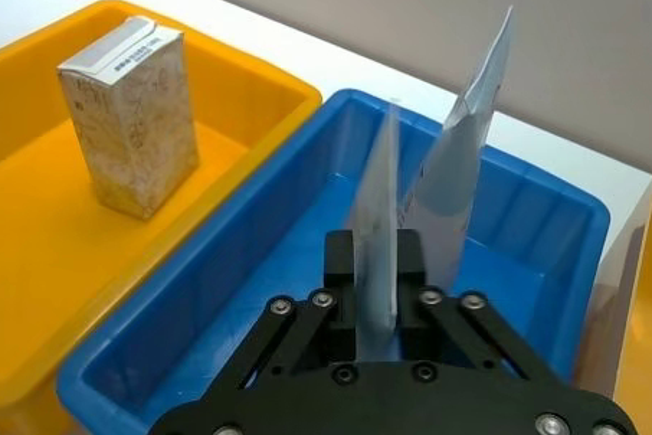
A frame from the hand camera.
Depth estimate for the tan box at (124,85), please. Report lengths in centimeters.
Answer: 27.5 centimeters.
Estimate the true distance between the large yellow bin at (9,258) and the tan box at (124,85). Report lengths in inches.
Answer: 4.8 inches.
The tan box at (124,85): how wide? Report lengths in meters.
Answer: 0.063 meters.
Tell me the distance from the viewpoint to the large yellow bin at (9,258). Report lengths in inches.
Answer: 12.1 inches.
